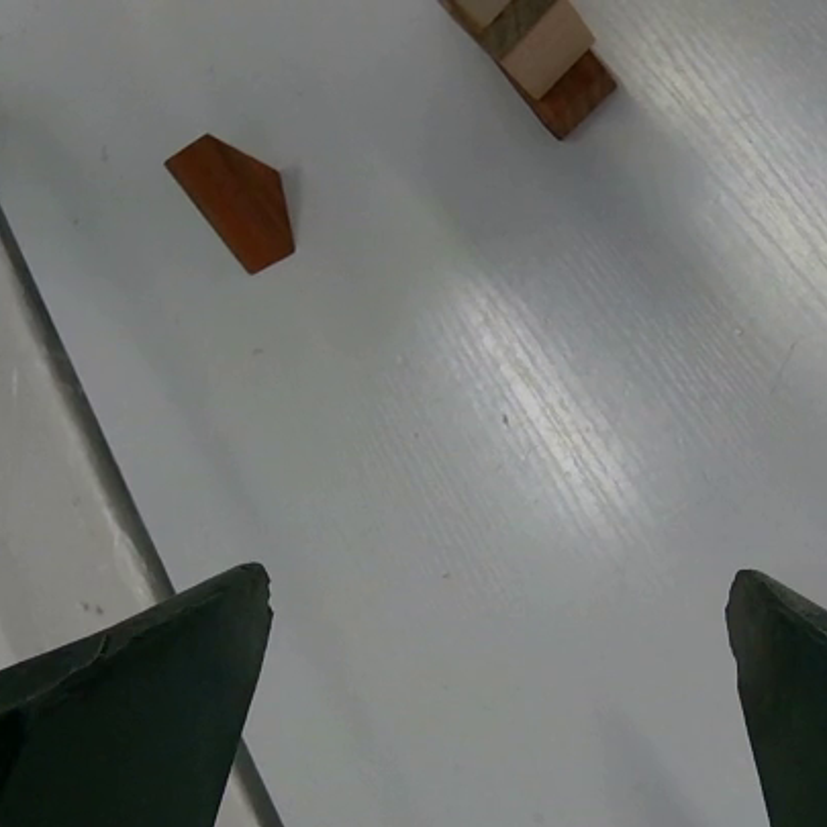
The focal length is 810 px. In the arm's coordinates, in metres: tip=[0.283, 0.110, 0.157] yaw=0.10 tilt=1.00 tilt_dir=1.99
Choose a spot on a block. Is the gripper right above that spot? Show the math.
Block: pixel (233, 188)
Going straight down, the gripper lands at: (698, 557)
Offset right in the image ~ -0.198 m
Offset up in the image ~ 0.159 m
Image right, in the arm's axes = (cos(yaw), sin(yaw)) = (cos(0.10), sin(0.10)) = (0.995, 0.100)
Image up, in the arm's axes = (-sin(yaw), cos(yaw)) = (-0.100, 0.995)
Move = offset right * image right + offset up * image up = -0.198 * (0.995, 0.100) + 0.159 * (-0.100, 0.995) = (-0.213, 0.138) m
Target = tip + move = (0.283, 0.110) + (-0.213, 0.138) = (0.070, 0.248) m
Distance to move = sqrt((-0.213)**2 + 0.138**2) = 0.254 m
Lined up (within 0.02 m)? 0.254 >= 0.02, so no
